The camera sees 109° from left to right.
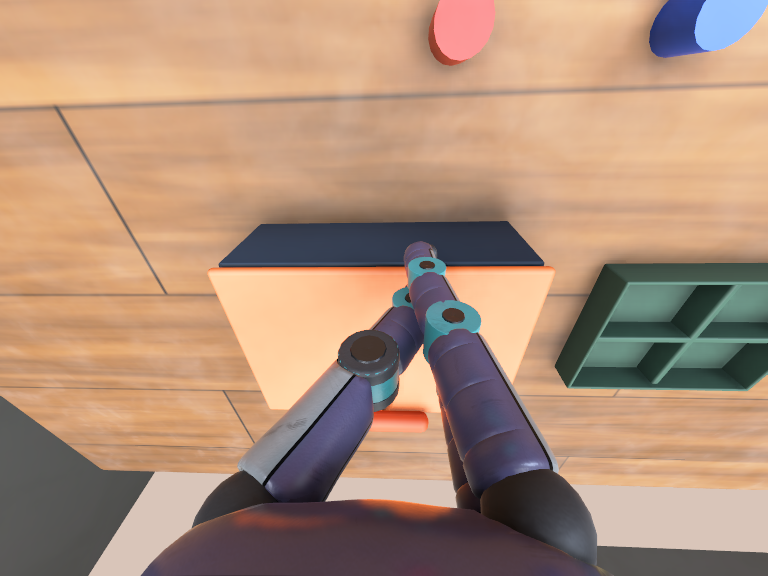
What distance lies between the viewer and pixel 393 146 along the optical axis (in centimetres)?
17.1

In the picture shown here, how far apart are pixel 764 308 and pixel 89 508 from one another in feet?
8.874

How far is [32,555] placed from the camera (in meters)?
1.324

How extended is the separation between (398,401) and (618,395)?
0.875 ft

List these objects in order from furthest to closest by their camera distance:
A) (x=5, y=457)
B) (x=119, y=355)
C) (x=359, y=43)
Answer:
(x=5, y=457) → (x=119, y=355) → (x=359, y=43)

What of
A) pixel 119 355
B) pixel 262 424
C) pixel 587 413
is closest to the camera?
pixel 119 355

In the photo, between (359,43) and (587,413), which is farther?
(587,413)

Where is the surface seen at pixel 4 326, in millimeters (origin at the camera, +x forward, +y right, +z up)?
(277, -381, -39)

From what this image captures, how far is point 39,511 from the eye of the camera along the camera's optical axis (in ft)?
4.431

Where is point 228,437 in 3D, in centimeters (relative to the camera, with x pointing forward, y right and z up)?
(39.0, -22.0, -21.2)

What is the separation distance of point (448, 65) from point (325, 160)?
3.41 inches

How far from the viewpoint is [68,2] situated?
0.139 meters

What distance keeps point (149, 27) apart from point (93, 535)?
8.661 feet

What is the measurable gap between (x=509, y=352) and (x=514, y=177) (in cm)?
11.3

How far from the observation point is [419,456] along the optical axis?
1.315ft

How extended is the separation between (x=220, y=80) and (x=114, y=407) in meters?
0.423

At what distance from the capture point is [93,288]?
24.4 cm

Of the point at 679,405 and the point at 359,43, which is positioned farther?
the point at 679,405

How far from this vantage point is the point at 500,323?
16.1 cm

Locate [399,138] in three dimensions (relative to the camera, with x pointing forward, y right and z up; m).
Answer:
(0.168, 0.009, 0.091)

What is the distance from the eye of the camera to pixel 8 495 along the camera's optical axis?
4.077ft

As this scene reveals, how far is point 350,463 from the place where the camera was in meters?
0.422

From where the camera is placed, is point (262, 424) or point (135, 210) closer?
point (135, 210)
